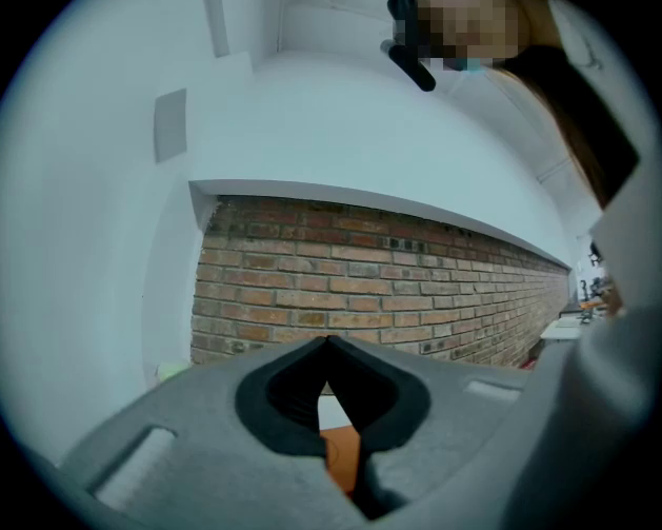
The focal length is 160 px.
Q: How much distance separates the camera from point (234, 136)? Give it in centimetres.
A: The picture puts point (234, 136) at a depth of 41.7 cm.
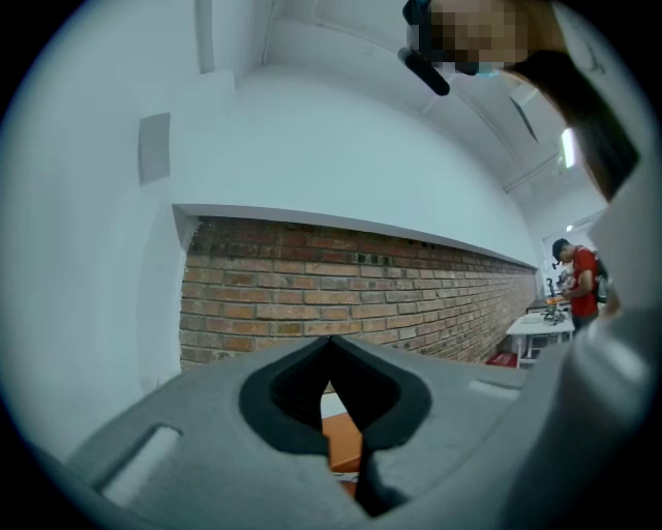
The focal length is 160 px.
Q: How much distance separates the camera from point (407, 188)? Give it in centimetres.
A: The picture puts point (407, 188) at a depth of 70.1 cm.
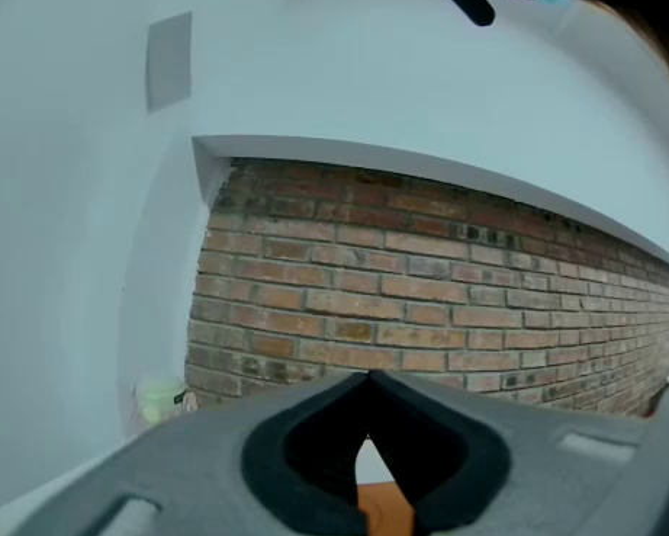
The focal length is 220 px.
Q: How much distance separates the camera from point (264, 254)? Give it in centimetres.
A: The picture puts point (264, 254) at a depth of 54.4 cm.
